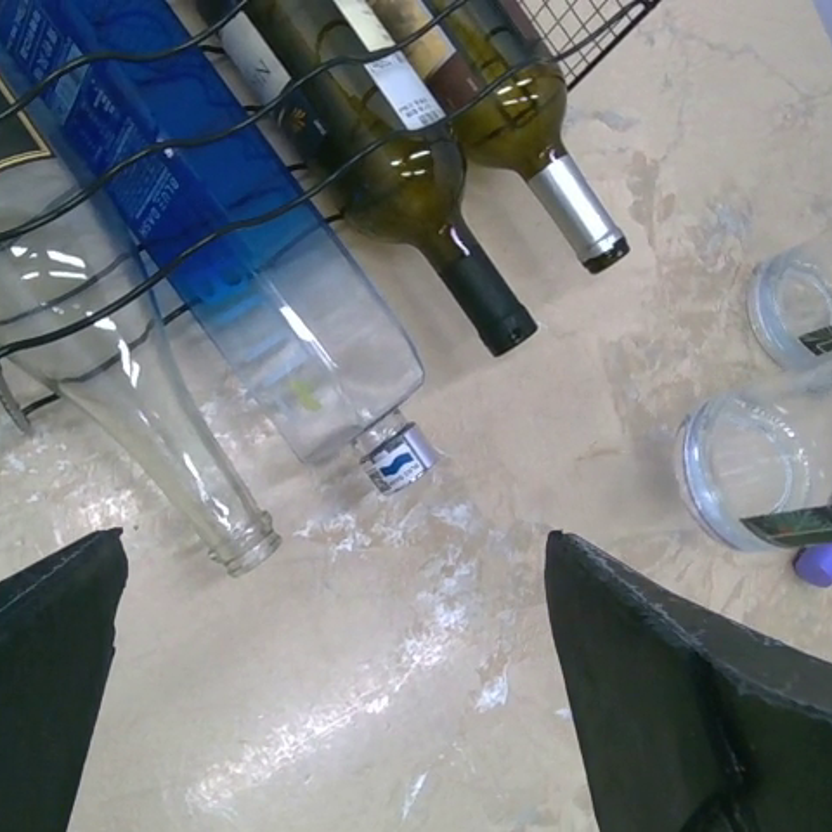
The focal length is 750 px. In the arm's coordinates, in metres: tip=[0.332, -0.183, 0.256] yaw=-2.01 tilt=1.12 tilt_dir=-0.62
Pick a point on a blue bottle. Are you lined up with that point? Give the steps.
Blue bottle: pixel (299, 321)
Spot straight below the gripper: (181, 582)
Error right in the image ~ 0.036 m
Error up in the image ~ 0.114 m
Image right, in the arm's axes = (cos(yaw), sin(yaw)) = (cos(-2.01), sin(-2.01)) = (-0.425, -0.905)
Image up, in the arm's axes = (-sin(yaw), cos(yaw)) = (0.905, -0.425)
Move = error right * image right + error up * image up = 0.036 * (-0.425, -0.905) + 0.114 * (0.905, -0.425) = (0.088, -0.081) m
Goal = tip + move = (0.332, -0.183) + (0.088, -0.081) = (0.420, -0.264) m
Distance to move = sqrt(0.088**2 + (-0.081)**2) = 0.120 m
Lined up (within 0.02 m)? 0.120 >= 0.02, so no
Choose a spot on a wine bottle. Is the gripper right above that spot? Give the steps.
Wine bottle: pixel (487, 47)
Spot straight below the gripper: (181, 582)
Error right in the image ~ 0.136 m
Error up in the image ~ 0.286 m
Image right, in the arm's axes = (cos(yaw), sin(yaw)) = (cos(-2.01), sin(-2.01)) = (-0.425, -0.905)
Image up, in the arm's axes = (-sin(yaw), cos(yaw)) = (0.905, -0.425)
Move = error right * image right + error up * image up = 0.136 * (-0.425, -0.905) + 0.286 * (0.905, -0.425) = (0.201, -0.245) m
Goal = tip + move = (0.332, -0.183) + (0.201, -0.245) = (0.533, -0.428) m
Distance to move = sqrt(0.201**2 + (-0.245)**2) = 0.317 m
Lined up (within 0.02 m)? 0.317 >= 0.02, so no
